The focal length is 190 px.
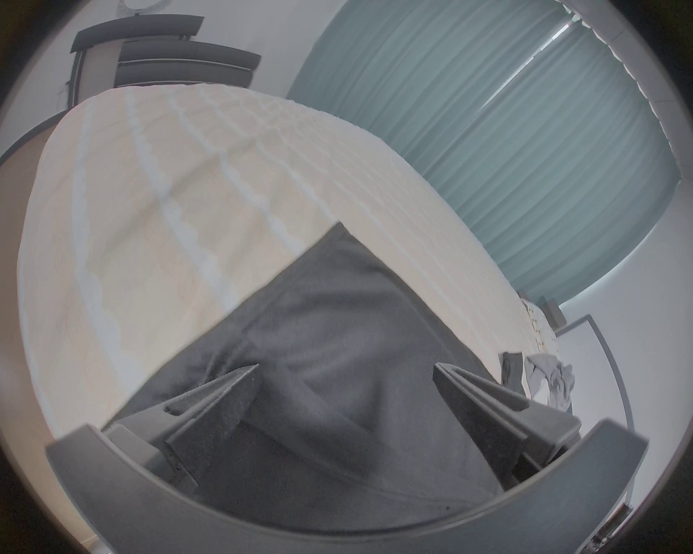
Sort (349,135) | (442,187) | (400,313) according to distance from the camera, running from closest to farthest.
(400,313) < (349,135) < (442,187)

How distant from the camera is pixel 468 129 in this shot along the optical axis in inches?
35.87

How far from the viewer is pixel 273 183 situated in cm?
19.6

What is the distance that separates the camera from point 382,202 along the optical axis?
346 millimetres

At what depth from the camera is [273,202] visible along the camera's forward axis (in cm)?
17.9

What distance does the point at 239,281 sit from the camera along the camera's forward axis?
121 millimetres

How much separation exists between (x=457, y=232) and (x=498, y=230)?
0.855m

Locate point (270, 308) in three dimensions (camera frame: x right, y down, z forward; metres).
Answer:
(-0.050, 0.021, 0.121)

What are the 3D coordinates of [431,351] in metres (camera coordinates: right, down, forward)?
(0.093, 0.080, 0.183)

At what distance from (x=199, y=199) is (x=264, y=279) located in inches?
3.80

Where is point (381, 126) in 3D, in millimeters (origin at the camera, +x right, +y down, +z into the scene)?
(291, -1194, 1225)

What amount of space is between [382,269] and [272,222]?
0.409 feet

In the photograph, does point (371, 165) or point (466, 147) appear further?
point (466, 147)

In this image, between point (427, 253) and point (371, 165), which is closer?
point (427, 253)

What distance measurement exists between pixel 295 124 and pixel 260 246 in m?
0.387

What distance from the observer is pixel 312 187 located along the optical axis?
0.236 meters

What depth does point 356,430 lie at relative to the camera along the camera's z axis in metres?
0.102

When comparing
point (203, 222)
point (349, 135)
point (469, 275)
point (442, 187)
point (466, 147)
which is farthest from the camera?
point (442, 187)

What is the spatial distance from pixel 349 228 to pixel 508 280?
1676mm

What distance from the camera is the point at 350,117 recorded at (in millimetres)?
1302

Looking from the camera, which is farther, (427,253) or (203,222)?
(427,253)

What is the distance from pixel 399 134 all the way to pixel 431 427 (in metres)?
1.660

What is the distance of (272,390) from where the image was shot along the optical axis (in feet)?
0.307
